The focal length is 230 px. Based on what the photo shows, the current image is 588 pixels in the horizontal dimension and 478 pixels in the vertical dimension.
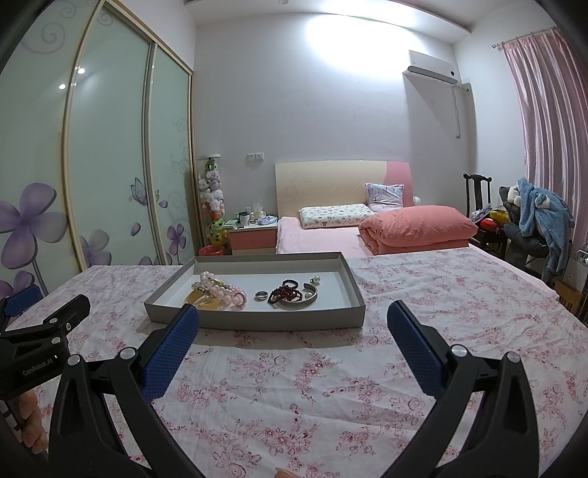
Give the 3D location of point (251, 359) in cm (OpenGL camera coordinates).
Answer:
(-5.0, -14.2, -23.6)

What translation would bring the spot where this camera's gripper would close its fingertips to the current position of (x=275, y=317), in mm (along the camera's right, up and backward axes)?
(-25, -63, -147)

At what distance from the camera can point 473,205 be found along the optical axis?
200.4 centimetres

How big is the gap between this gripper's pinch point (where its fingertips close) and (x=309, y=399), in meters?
0.129

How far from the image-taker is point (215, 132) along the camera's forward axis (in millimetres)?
2134

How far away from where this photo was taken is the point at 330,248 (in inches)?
57.78

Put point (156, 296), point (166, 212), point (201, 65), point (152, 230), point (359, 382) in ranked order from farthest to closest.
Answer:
1. point (201, 65)
2. point (166, 212)
3. point (152, 230)
4. point (156, 296)
5. point (359, 382)

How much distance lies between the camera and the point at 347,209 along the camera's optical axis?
207.8 centimetres

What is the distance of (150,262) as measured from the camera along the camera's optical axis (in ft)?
4.706

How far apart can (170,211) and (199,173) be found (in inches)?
23.76

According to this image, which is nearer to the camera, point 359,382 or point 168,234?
point 359,382

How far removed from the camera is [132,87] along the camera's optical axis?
1.025m

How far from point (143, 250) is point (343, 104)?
2327 mm

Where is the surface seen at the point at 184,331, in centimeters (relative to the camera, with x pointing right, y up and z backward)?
(-4.7, -4.0, -8.4)

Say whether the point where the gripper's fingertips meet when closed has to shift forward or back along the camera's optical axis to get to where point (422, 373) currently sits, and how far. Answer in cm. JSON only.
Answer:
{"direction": "back", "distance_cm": 6.8}

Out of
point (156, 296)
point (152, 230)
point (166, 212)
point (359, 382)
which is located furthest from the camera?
point (166, 212)

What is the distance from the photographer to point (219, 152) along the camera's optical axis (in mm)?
2195

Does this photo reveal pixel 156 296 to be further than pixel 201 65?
No

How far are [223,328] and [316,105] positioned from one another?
239.4cm

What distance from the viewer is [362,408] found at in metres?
0.160

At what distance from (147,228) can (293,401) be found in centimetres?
165.7

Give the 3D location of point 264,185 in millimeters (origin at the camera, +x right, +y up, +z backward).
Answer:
(-302, 559, -2308)

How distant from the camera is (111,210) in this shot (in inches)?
40.34

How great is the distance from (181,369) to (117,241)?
1.276m

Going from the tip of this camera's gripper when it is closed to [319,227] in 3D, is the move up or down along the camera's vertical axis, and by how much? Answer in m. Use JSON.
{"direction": "up", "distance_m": 0.131}

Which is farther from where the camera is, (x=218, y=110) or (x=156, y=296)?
(x=218, y=110)

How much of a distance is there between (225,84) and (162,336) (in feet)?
8.762
